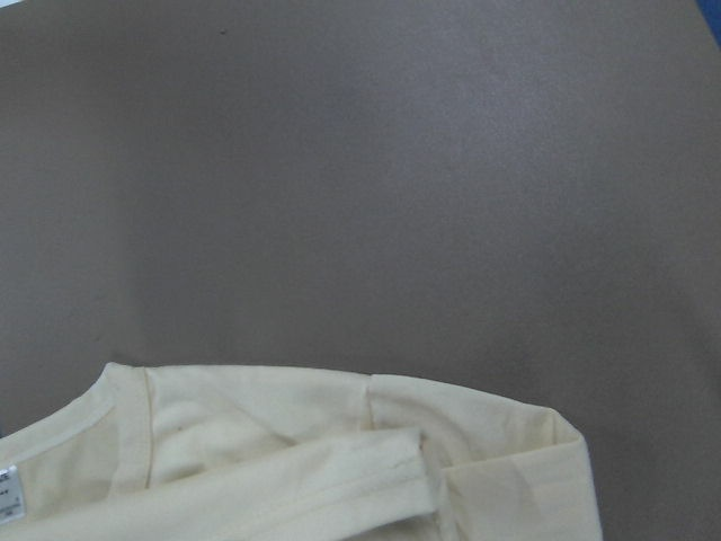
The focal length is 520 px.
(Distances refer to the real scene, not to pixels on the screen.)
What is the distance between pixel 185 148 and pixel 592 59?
20.4 centimetres

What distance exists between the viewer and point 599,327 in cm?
21.6

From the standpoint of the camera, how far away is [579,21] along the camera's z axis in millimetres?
237

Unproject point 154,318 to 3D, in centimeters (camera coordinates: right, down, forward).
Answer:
(-10.5, 2.5, 26.4)

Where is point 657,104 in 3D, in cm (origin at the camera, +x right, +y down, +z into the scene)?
(12.7, -7.1, 22.4)

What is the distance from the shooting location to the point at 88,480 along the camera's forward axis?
0.256 m

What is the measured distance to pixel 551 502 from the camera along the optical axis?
200 mm

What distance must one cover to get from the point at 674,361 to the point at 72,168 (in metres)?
0.313

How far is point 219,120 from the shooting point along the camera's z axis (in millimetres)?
274

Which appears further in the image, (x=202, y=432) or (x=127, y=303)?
(x=127, y=303)

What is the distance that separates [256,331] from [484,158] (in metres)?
0.134

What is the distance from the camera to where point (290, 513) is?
0.750 feet

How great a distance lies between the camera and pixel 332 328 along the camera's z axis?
0.241m

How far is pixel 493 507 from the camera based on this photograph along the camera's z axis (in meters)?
0.204

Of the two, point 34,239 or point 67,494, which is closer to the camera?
point 67,494

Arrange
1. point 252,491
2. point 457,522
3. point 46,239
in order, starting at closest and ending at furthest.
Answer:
point 457,522
point 252,491
point 46,239

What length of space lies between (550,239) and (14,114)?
0.308 metres

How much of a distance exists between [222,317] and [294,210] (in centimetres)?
6.3

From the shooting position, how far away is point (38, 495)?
10.29 inches

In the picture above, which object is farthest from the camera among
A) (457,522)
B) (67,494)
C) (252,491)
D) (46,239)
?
(46,239)

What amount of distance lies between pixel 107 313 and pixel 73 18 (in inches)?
7.08

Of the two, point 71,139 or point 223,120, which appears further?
point 71,139

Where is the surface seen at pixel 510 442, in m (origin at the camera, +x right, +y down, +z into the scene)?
(0.060, 0.070, 0.211)
